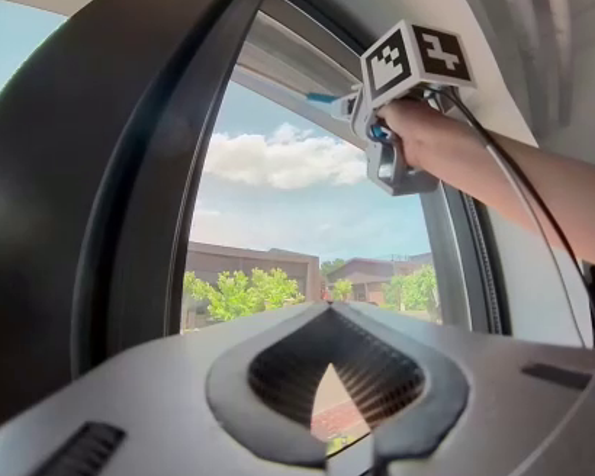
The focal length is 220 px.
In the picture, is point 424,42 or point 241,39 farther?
point 241,39

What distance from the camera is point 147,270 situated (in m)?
0.110

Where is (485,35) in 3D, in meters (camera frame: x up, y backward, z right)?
(0.560, -0.306, 0.528)

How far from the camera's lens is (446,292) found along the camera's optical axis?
653mm

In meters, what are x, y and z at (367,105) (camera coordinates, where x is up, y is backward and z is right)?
(0.127, -0.176, 0.066)

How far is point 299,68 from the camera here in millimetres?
453

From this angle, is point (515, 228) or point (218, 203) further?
point (515, 228)

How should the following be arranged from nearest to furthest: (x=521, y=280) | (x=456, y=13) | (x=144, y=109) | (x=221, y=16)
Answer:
(x=144, y=109), (x=221, y=16), (x=456, y=13), (x=521, y=280)

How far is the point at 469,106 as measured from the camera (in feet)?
1.927

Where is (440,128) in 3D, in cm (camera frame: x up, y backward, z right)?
(9.4, -14.9, 12.5)

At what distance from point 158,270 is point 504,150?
0.253 m

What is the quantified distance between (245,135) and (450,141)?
0.391 meters

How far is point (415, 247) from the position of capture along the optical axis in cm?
68.6

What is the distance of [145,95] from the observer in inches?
4.12

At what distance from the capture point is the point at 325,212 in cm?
52.6

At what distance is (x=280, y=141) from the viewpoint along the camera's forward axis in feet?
1.532

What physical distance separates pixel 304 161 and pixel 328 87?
24.5cm

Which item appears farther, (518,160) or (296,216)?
(296,216)

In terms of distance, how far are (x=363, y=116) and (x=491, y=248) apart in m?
0.697

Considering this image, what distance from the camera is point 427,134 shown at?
159mm

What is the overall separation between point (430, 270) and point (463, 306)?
176 mm

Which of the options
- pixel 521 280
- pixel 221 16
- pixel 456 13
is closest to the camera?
pixel 221 16

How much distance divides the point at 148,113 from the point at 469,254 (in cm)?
81.6
